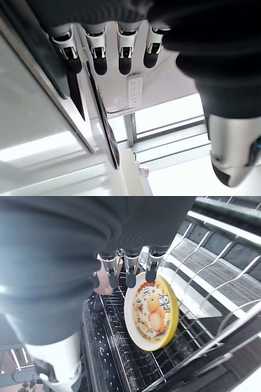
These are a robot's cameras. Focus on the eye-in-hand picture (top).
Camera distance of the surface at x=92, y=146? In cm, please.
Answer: Maybe 16.1 cm.
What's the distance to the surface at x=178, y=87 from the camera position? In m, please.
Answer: Its depth is about 0.935 m.
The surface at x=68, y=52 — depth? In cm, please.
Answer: The depth is 12.7 cm.
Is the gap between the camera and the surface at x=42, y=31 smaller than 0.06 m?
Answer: No.
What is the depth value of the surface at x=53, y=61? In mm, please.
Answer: The camera is 101 mm from the surface at x=53, y=61.
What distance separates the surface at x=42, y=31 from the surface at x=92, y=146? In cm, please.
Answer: ~10.8 cm
